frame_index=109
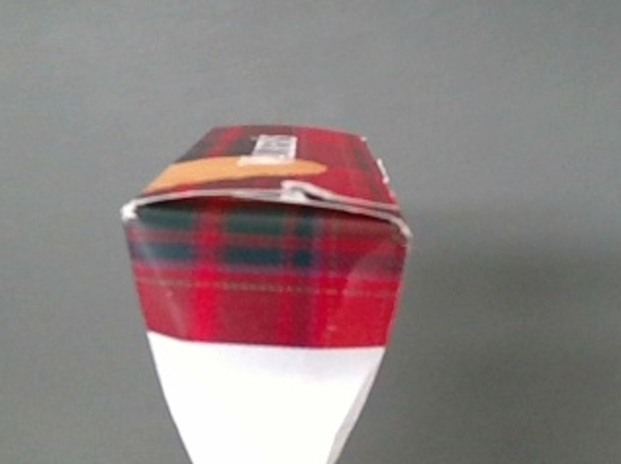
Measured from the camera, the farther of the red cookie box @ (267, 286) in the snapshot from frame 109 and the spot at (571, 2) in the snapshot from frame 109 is the spot at (571, 2) in the snapshot from frame 109.
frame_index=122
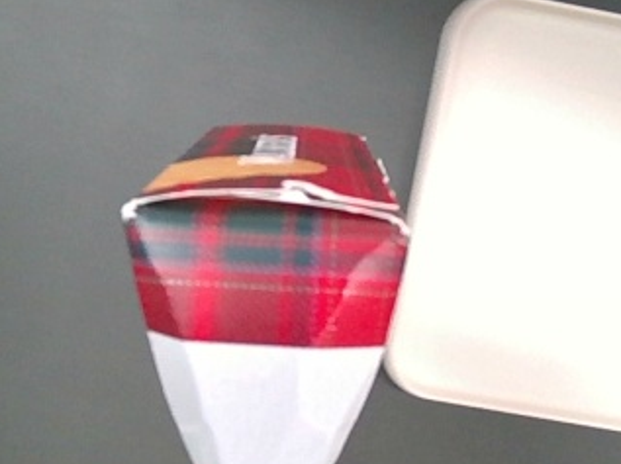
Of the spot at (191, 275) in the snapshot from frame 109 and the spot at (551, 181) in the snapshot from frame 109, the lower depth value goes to the spot at (191, 275) in the snapshot from frame 109.
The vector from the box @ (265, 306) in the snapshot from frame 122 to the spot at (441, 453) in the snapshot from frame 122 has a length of 0.44m.
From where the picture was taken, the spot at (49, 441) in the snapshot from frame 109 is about 0.53m away.
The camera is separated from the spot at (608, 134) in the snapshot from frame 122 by 0.49m.
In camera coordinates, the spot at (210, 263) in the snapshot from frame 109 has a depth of 0.11m.
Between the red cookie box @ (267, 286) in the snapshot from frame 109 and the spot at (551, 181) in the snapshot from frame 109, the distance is 0.40m.
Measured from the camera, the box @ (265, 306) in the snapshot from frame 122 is 0.11m away.
